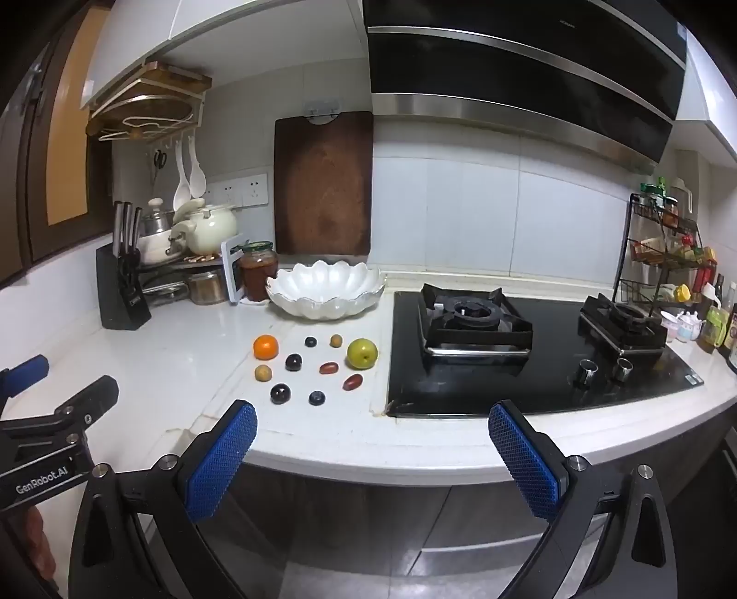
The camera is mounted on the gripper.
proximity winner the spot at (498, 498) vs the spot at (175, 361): The spot at (498, 498)
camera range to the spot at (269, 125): 630 millimeters
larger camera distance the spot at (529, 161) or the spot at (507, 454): The spot at (529, 161)
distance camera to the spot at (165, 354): 465 millimeters
